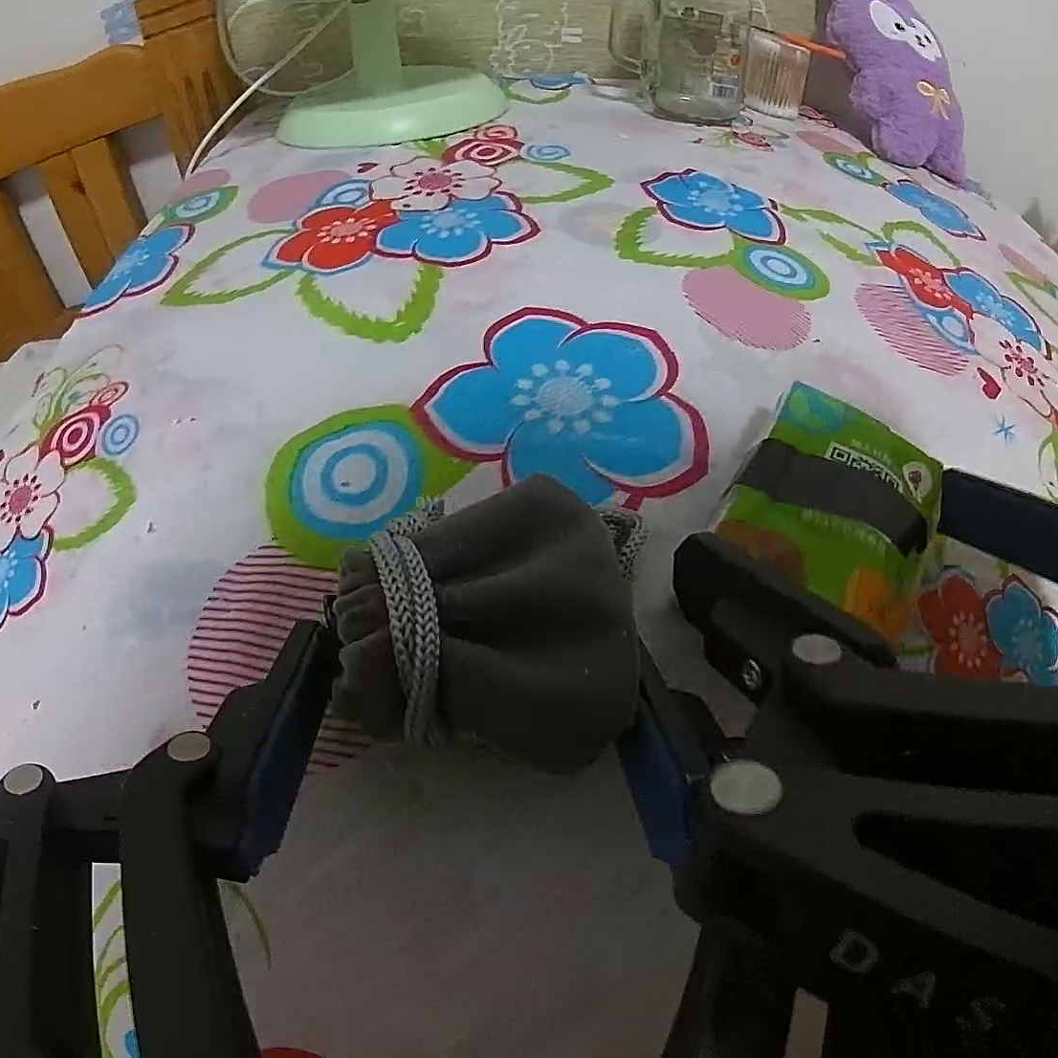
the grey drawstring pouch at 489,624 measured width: 5.0 centimeters.
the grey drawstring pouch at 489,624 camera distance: 9.5 centimeters.
